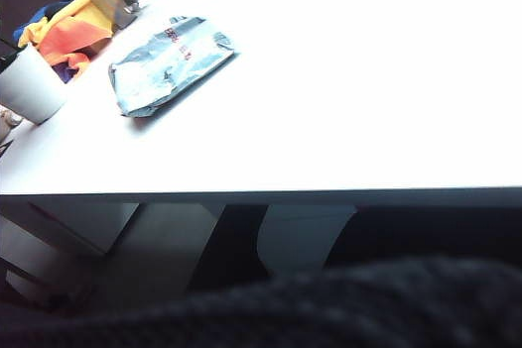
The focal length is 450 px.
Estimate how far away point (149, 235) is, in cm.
241.4
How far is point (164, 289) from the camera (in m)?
2.049
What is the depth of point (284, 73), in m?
0.636
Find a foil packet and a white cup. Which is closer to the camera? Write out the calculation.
Foil packet: pixel (170, 62), depth ≈ 80.1 cm
White cup: pixel (31, 84), depth ≈ 113.6 cm
Comparison: 80.1 < 113.6
Closer: foil packet
